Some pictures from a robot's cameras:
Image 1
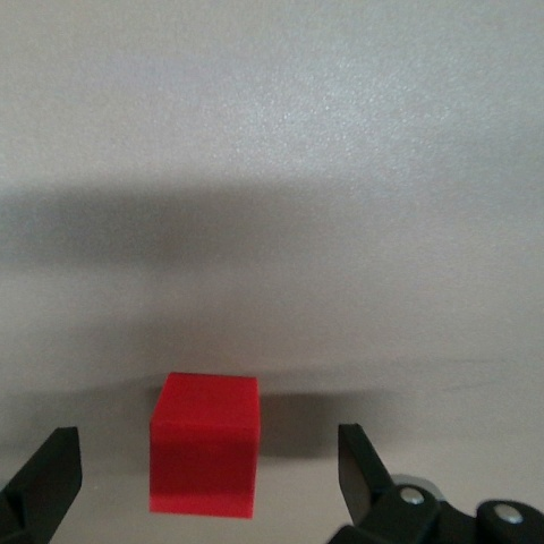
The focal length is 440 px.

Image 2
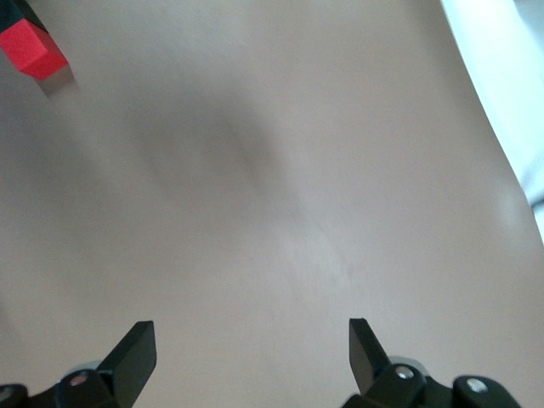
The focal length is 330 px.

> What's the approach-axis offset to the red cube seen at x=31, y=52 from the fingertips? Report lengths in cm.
about 16.6 cm
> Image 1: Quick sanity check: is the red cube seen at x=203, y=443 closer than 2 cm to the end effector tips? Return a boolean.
false
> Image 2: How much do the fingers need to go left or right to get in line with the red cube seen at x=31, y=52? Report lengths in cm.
left by 21.4 cm
